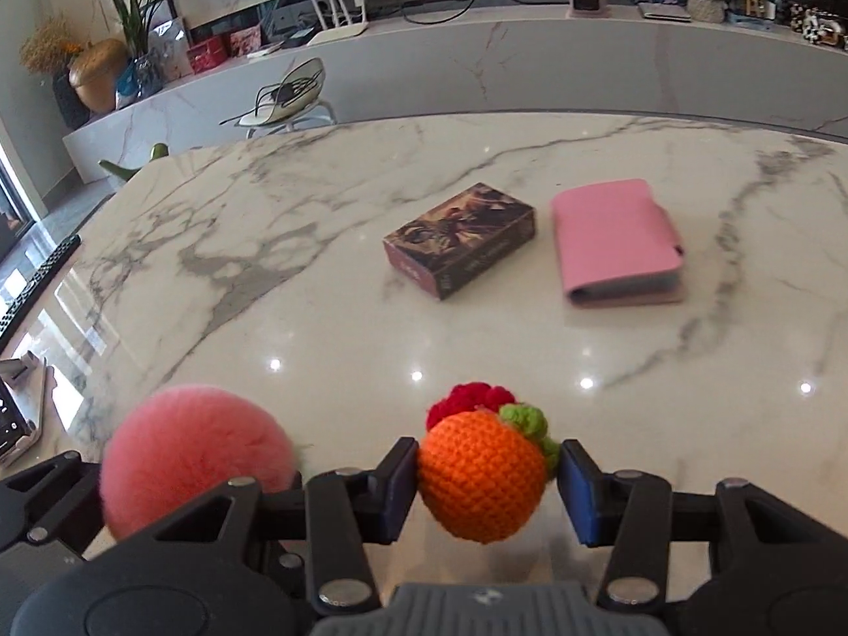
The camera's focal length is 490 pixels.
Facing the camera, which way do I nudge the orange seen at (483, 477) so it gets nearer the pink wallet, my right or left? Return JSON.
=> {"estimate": "left"}
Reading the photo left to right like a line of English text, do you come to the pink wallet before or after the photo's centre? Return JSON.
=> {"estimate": "after"}
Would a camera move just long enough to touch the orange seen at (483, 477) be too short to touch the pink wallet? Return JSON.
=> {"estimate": "yes"}
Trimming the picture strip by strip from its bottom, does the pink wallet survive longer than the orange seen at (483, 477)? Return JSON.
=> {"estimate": "yes"}
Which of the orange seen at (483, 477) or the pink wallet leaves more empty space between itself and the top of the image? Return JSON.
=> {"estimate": "the orange"}
